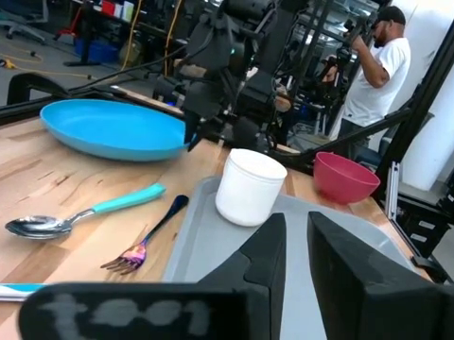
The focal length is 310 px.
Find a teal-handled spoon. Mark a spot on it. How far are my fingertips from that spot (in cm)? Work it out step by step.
Where the fingertips would meet: at (300, 226), depth ≈ 11.0 cm
Teal-handled spoon: at (33, 227), depth ≈ 28.5 cm
Forward = object depth − fingertip depth = 28.5 − 11.0 = 17.5 cm
Right of the fingertips ≈ -23.4 cm
Down from the fingertips ≈ 3.2 cm
Straight-line distance = √(forward² + right² + down²) = √(17.5² + (-23.4)² + 3.2²) = 29.4 cm
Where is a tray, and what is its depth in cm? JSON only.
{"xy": [209, 239], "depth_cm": 39.4}
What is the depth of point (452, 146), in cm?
391.8
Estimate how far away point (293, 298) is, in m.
0.348
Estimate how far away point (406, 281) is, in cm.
5.9
